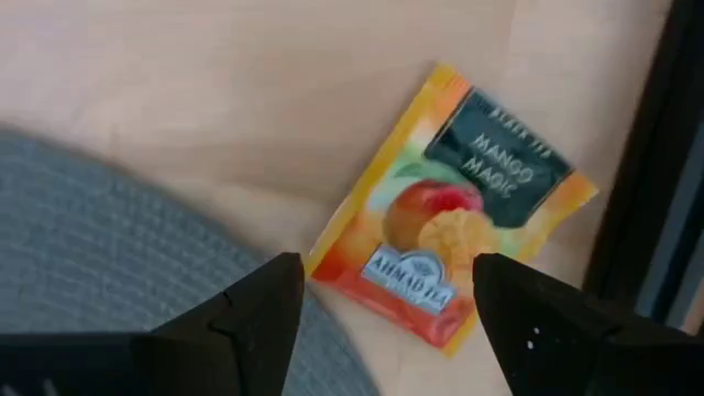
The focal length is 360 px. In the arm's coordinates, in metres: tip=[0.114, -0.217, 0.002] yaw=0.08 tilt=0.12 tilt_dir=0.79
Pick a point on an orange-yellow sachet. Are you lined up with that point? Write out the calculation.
Orange-yellow sachet: pixel (453, 241)
Going straight down, the gripper lands at: (385, 253)
Offset right in the picture ≈ 0.022 m
Offset up in the picture ≈ 0.004 m
Picture right, in the arm's axes = (cos(yaw), sin(yaw)) = (cos(0.08), sin(0.08)) = (0.997, 0.080)
Picture up, in the arm's axes = (-sin(yaw), cos(yaw)) = (-0.080, 0.997)
Move = offset right × picture right + offset up × picture up = 0.022 × (0.997, 0.080) + 0.004 × (-0.080, 0.997) = (0.022, 0.006) m
Target = tip + move = (0.114, -0.217) + (0.022, 0.006) = (0.136, -0.211) m
Distance to move = √(0.022² + 0.006²) = 0.023 m
Lined up (within 0.02 m)? 0.023 ≥ 0.02, so no
